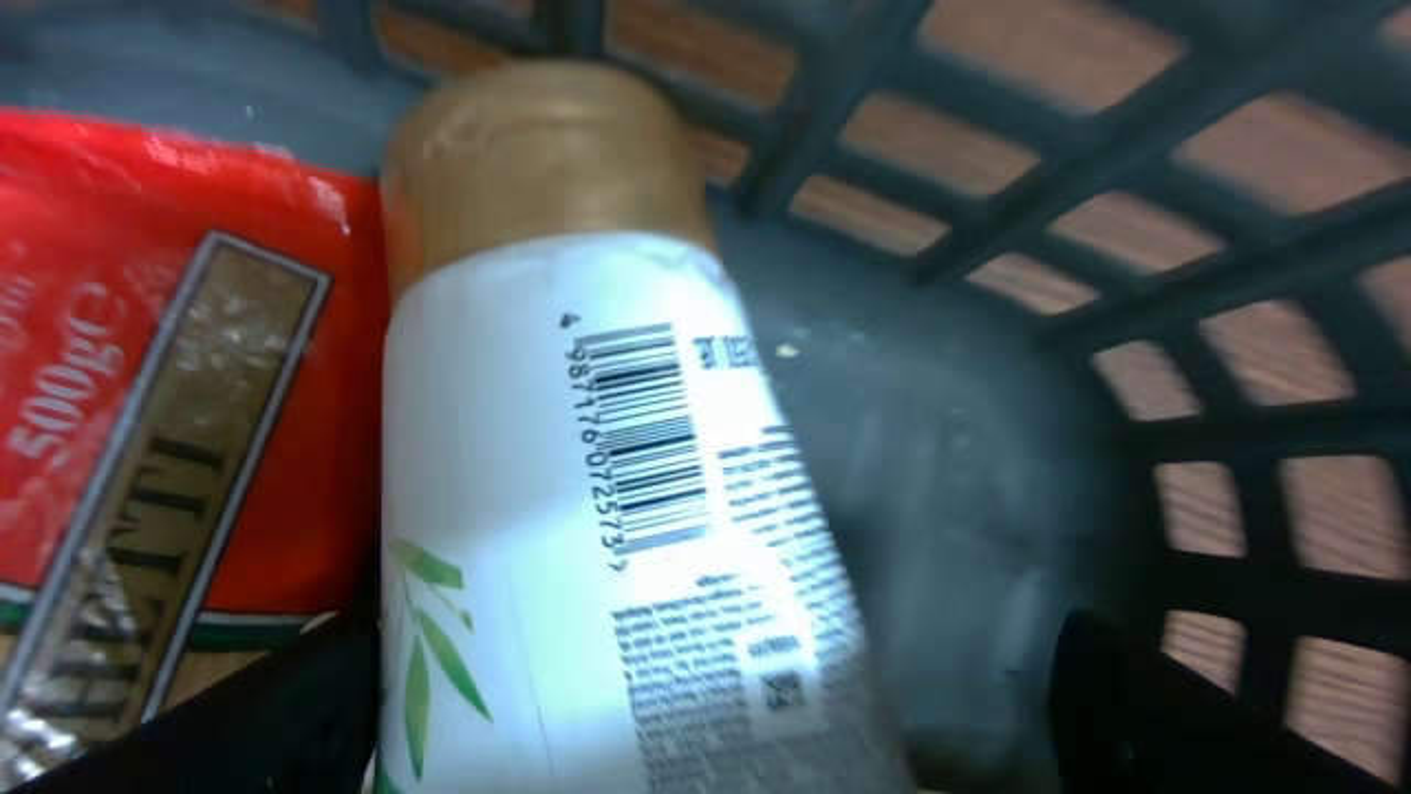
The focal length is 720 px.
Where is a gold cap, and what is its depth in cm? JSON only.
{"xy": [536, 153], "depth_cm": 8.8}
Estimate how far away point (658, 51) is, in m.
0.093
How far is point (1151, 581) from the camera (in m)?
0.136
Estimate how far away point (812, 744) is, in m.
0.071
